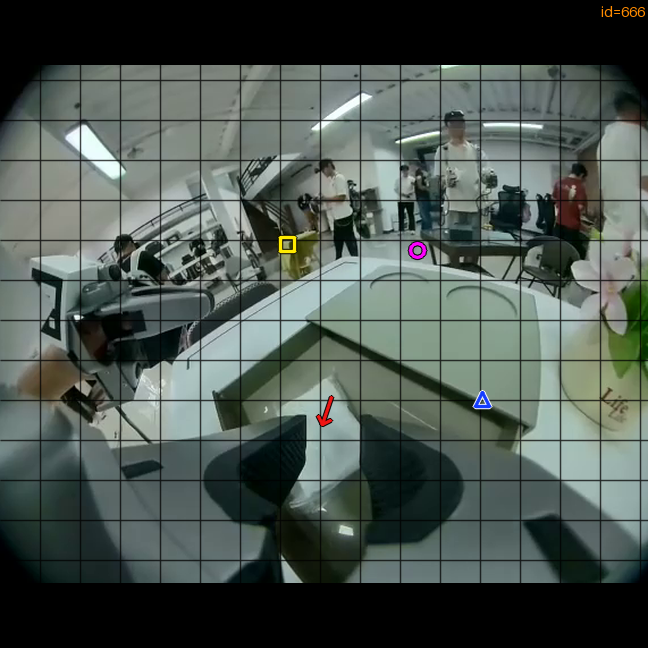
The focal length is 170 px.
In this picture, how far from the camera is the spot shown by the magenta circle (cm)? 278
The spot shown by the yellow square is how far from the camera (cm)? 230
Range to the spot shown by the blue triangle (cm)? 8
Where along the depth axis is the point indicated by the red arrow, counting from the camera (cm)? 14
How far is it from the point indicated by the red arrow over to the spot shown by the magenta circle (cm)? 345
